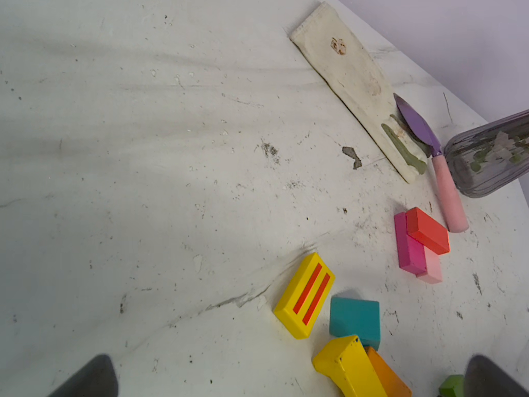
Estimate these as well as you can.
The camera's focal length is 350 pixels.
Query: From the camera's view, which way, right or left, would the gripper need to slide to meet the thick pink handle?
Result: Right.
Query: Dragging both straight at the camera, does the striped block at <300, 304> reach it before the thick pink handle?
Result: Yes.
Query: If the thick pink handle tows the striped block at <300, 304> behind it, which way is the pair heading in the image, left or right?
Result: Right.
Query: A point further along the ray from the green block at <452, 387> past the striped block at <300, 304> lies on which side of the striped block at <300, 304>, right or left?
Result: Left.
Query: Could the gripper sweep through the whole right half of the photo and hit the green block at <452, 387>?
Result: Yes.
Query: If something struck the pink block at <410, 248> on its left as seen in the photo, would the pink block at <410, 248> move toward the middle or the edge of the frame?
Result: The edge.
